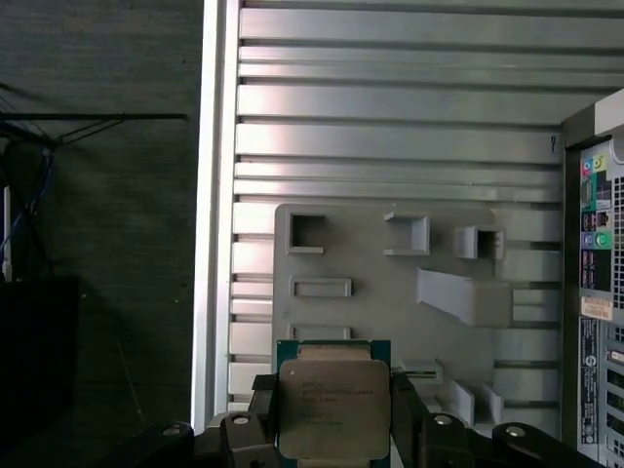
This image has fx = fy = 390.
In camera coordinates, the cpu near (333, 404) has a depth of 0.149m.
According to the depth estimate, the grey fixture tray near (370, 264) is 0.379m from the camera.
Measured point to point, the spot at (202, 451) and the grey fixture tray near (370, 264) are 0.292m apart.
